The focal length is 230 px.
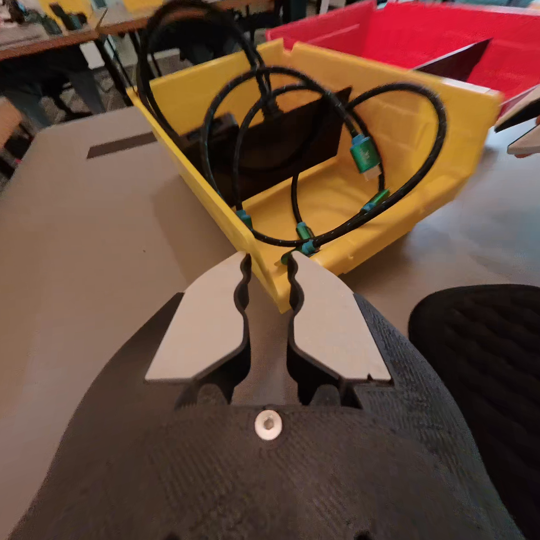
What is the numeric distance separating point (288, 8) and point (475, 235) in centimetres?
140.6

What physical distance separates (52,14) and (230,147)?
1902 mm

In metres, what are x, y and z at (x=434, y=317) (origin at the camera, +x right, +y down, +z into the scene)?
(0.120, 0.035, 0.165)

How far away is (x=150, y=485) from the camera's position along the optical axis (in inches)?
1.63

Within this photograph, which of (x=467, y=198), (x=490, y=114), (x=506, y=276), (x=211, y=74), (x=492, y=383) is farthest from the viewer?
(x=211, y=74)

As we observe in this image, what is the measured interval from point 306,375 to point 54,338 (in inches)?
9.86

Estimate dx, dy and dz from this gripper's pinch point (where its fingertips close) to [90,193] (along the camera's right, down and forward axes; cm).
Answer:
(-26.3, -10.2, 18.7)

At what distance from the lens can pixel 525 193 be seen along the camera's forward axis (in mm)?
244

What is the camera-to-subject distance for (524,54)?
10.46 inches

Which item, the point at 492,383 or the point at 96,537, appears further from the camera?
the point at 492,383

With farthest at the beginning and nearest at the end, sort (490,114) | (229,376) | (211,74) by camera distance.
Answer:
(211,74)
(490,114)
(229,376)

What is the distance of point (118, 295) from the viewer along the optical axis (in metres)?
0.227

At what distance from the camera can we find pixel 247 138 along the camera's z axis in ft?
0.717

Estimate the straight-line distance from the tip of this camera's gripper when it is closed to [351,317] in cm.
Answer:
7.3

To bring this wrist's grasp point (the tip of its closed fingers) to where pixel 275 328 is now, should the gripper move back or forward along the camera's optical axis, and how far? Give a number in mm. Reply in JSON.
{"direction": "forward", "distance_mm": 48}

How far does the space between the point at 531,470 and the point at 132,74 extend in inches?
165.06

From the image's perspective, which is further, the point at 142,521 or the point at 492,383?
the point at 492,383

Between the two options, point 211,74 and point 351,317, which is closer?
point 351,317

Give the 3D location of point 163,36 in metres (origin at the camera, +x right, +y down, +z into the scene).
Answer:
(-0.561, -1.230, 1.192)

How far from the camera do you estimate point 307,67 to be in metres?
0.278

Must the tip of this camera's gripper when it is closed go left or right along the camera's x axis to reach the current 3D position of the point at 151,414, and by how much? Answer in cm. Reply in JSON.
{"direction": "left", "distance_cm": 2.8}

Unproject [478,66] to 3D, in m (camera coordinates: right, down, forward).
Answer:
(0.279, -0.272, 0.302)

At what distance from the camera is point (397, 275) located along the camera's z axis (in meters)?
0.208

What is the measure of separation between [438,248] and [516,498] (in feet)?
0.578

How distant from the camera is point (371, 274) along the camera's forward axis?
0.211 meters

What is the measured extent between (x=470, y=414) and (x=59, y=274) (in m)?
0.377

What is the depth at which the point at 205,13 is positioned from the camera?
0.633 feet
